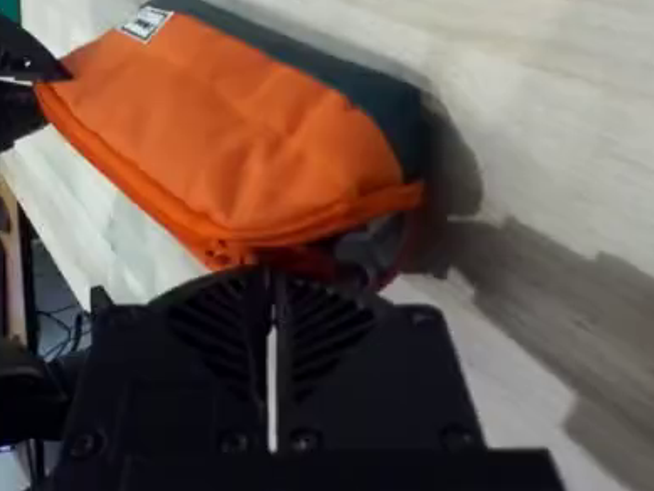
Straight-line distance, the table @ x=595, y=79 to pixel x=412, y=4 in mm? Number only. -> 76
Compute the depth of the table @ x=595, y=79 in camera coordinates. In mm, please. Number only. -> 184
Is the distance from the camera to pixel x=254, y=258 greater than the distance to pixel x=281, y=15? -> No.
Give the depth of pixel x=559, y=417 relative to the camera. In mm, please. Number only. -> 220
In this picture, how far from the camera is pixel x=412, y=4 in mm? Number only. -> 229
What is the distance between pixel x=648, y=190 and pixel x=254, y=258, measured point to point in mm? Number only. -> 121
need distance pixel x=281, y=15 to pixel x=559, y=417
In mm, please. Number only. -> 209
